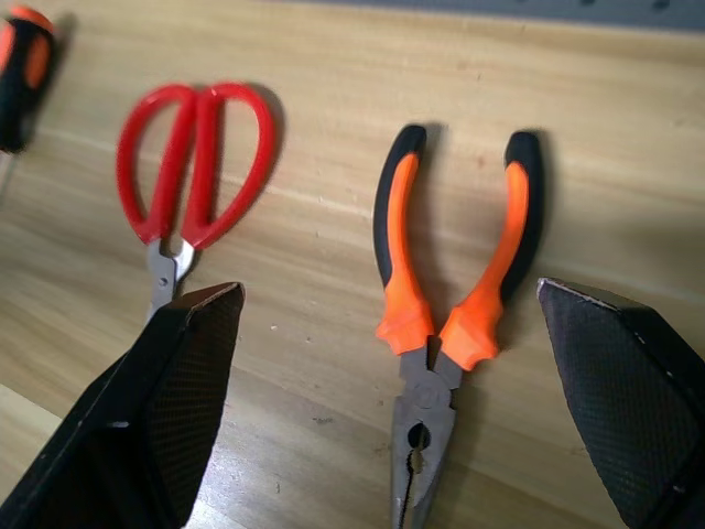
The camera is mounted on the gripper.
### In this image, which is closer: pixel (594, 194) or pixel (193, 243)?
pixel (594, 194)

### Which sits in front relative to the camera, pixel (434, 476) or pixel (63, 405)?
pixel (434, 476)

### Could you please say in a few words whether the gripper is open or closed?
It is open.

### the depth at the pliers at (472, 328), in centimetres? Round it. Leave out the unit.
15

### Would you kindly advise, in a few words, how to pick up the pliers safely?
Grasp them by the padded handles.

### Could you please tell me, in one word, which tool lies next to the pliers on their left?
Scissors

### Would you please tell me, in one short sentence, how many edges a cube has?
A cube has twelve edges.

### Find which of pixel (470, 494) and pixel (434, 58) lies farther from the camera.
pixel (434, 58)

